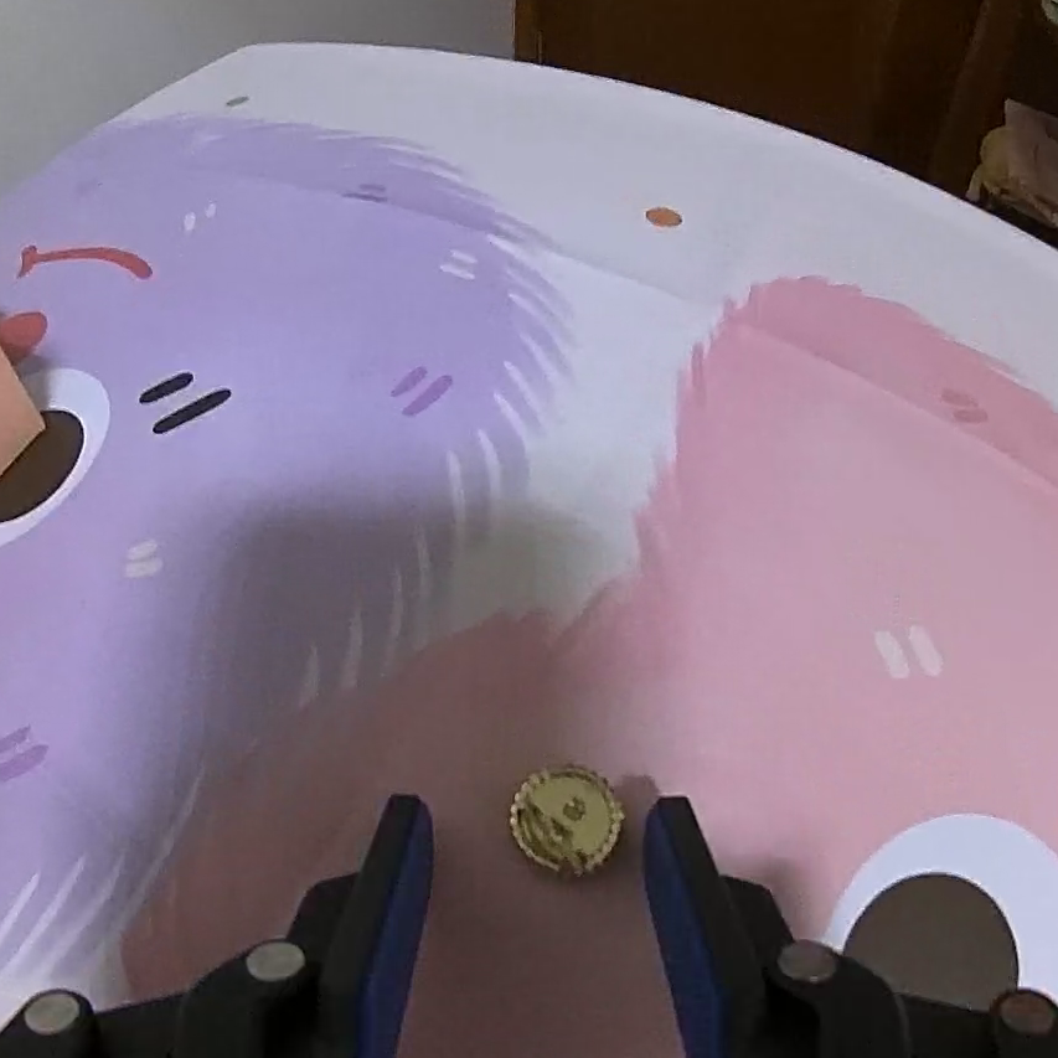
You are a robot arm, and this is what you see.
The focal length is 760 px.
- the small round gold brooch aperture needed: 2.0 centimetres
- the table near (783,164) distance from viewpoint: 25.3 centimetres
